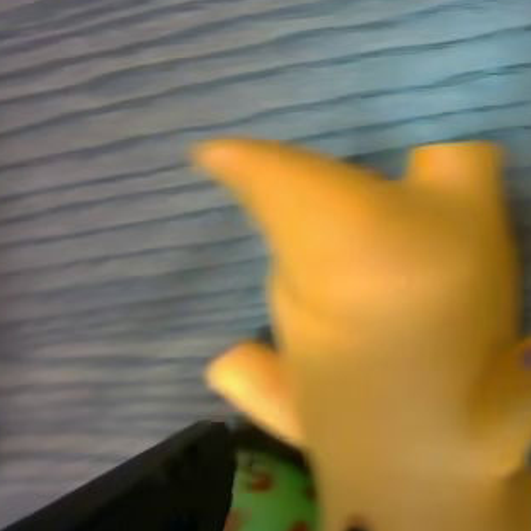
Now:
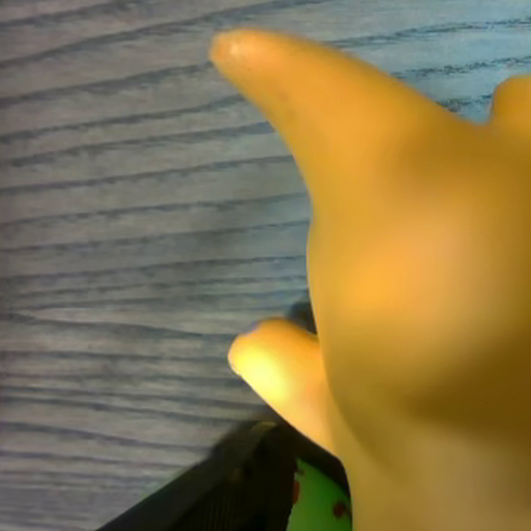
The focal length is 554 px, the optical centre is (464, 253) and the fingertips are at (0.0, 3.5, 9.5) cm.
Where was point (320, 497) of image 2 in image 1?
[289, 484]
